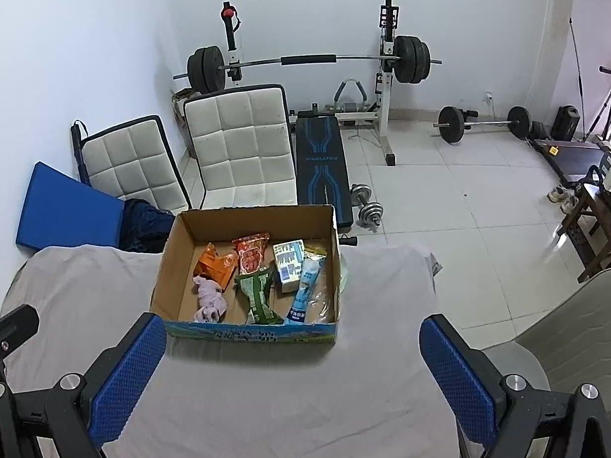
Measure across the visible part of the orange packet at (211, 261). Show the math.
True size: about 8.4 cm
Edges: (200, 256), (233, 272)
Size in the image = sqrt((233 - 200)^2 + (272 - 256)^2) = 37 px
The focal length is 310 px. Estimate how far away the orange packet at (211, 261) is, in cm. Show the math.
Distance from the camera = focal length * true size / size in the image = 310 * 8.4 / 37 = 70.4 cm
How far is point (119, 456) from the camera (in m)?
0.406
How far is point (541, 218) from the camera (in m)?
1.647
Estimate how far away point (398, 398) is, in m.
0.485
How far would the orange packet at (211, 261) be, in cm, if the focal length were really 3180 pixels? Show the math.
Distance from the camera = focal length * true size / size in the image = 3180 * 8.4 / 37 = 721.9 cm
